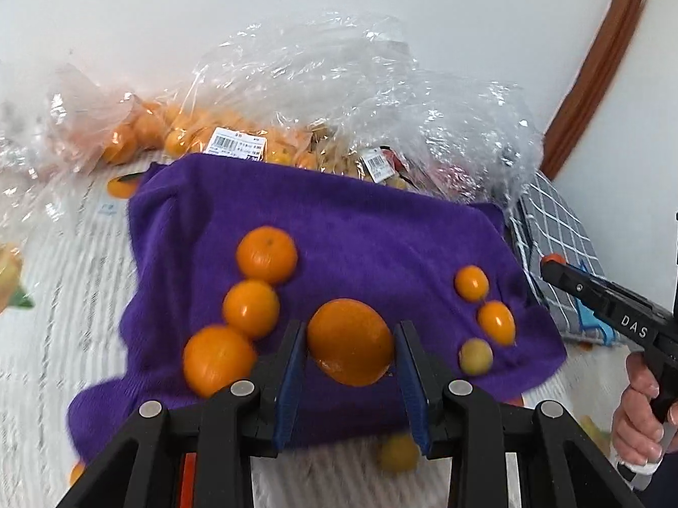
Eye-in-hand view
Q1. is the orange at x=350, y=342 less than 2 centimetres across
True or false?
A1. False

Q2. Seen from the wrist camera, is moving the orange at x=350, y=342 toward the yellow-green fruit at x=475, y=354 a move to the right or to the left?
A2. Right

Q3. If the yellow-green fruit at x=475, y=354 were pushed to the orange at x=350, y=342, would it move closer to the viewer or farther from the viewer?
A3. Closer

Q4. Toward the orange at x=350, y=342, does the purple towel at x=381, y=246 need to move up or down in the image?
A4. Down

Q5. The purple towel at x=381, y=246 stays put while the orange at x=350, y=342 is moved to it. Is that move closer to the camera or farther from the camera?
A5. Farther

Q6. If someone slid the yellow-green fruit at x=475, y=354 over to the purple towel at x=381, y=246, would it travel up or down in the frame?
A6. Up

